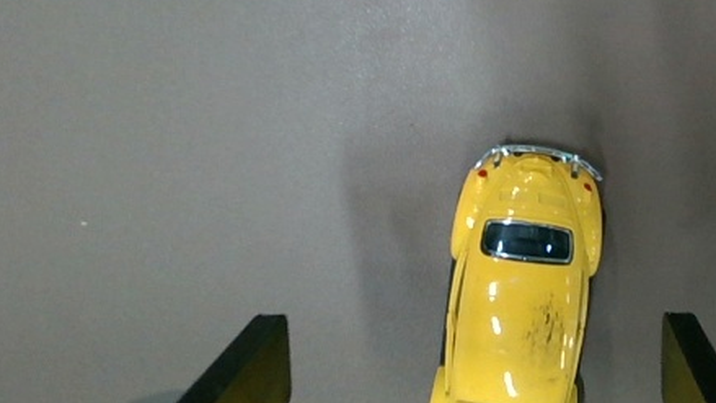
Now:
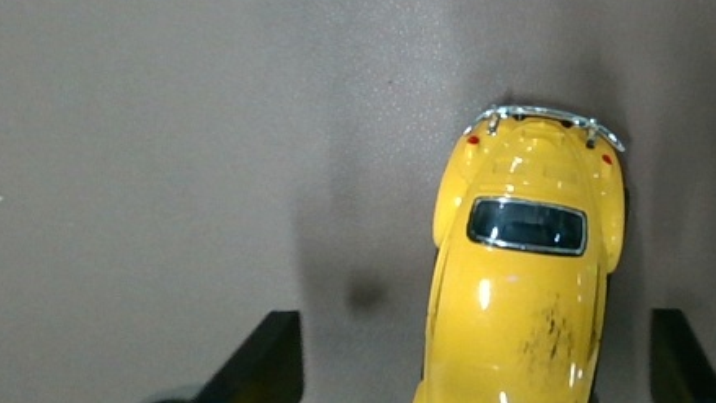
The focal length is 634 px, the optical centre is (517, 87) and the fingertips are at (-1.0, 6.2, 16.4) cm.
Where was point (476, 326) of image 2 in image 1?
[487, 320]
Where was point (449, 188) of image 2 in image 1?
[463, 212]
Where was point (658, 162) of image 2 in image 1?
[630, 188]
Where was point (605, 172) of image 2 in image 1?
[587, 197]
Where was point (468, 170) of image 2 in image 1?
[479, 198]
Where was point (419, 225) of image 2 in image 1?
[437, 239]
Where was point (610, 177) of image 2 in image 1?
[591, 200]
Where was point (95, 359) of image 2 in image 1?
[166, 355]
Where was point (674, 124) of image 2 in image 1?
[641, 158]
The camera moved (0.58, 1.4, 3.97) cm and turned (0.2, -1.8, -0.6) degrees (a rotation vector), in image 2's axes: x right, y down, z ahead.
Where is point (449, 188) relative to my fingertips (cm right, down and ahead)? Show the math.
Match in image 1: (463, 212)
Lens distortion: small
Without the rotation = (463, 212) rotated by (-0.2, 1.8, 0.6) degrees = (482, 214)
Parallax in x = 482 - 449 = 33 px
Pixels from centre = 482 - 517 = -35 px
Depth = (focal length * move right - pixels from centre * move ahead) / parallax = (634 * 0.58 - (-35) * 3.97) / 33 = (367.72 - (-138.95)) / 33 = 506.67 / 33 = 15.4 cm
Right of the camera = (x - centre x) * depth / focal length = (449 - 517) * 15.4 / 634 = -1.7 cm
Down from the camera = (y - centre y) * depth / focal length = (188 - 87) * 15.4 / 634 = 2.5 cm
Offset = (right, down, depth) - fingertips = (-1.7, 2.5, 15.4) - (-1.0, 6.2, 16.4) = (-0.7, -3.7, -1.0) cm
Between the fingers? no
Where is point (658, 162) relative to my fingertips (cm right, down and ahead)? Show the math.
Match in image 1: (630, 188)
Lens distortion: small
Without the rotation = (630, 188) rotated by (-0.2, 1.8, 0.6) degrees = (650, 192)
Parallax in y = 192 - 162 = 30 px
Pixels from centre = 192 - 87 = 105 px
Depth = (focal length * move down - pixels from centre * move ahead) / parallax = (634 * 1.4 - 105 * 3.97) / 30 = (887.6 - 416.85) / 30 = 470.75 / 30 = 15.7 cm
Right of the camera = (x - centre x) * depth / focal length = (658 - 517) * 15.7 / 634 = 3.5 cm
Down from the camera = (y - centre y) * depth / focal length = (162 - 87) * 15.7 / 634 = 1.9 cm
Offset = (right, down, depth) - fingertips = (3.5, 1.9, 15.7) - (-1.0, 6.2, 16.4) = (4.5, -4.3, -0.7) cm
Between the fingers? no
